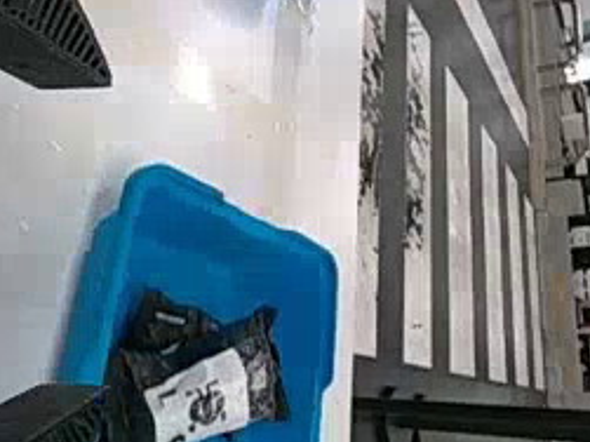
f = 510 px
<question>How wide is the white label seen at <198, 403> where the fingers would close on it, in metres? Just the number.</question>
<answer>0.063</answer>
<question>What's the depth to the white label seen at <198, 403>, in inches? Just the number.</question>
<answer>12.7</answer>
